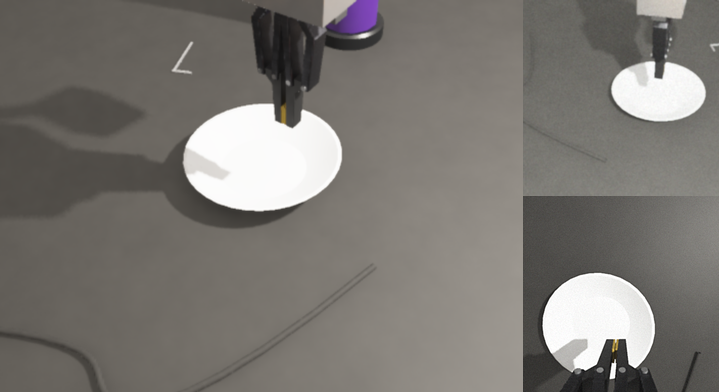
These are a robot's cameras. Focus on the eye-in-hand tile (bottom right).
(1) What is the depth value of the plate at x=597, y=320? No need to be exact.
Solution: Maybe 22cm.
(2) distance camera the point at x=610, y=321
No need to be exact.
Solution: 22cm.
(3) Distance of the point at x=585, y=233 from camera < 30cm?
Solution: yes
(4) If I'm looking through this camera, how far away is the point at x=646, y=285? No need to be exact.
Solution: I'd estimate 21cm.
